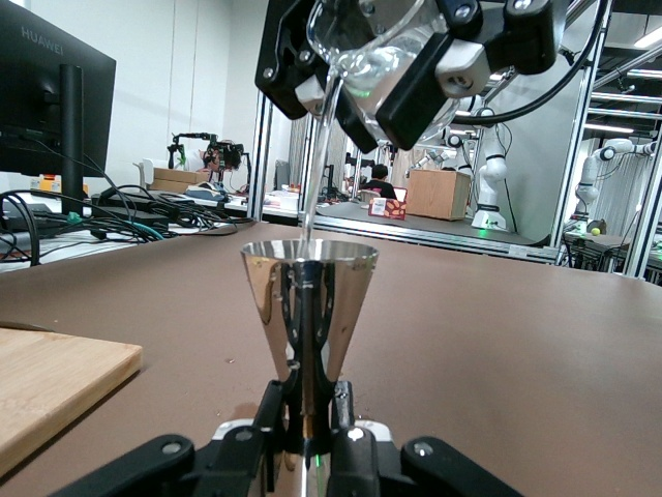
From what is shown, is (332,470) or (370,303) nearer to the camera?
(332,470)

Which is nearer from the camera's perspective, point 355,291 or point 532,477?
point 355,291

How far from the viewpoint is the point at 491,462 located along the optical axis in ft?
0.84

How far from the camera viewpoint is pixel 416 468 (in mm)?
103

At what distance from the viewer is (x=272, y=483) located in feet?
0.42

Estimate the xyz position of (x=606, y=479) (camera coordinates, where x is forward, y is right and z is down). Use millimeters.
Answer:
(252, 172, 144)

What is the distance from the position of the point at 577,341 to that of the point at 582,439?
10.46 inches

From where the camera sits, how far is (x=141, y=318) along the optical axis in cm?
41.5

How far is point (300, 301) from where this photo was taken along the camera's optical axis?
11.2 centimetres

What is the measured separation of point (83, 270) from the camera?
0.55 m

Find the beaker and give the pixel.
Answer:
(378, 53)

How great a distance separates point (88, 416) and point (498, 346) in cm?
40.8

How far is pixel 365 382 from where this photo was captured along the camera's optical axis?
0.34m

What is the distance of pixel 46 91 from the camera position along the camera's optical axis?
840 millimetres

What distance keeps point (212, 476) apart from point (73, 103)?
3.201ft

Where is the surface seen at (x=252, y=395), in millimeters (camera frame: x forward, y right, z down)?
(299, -61, 106)

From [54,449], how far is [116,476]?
0.540ft

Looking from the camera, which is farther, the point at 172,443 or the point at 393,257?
the point at 393,257
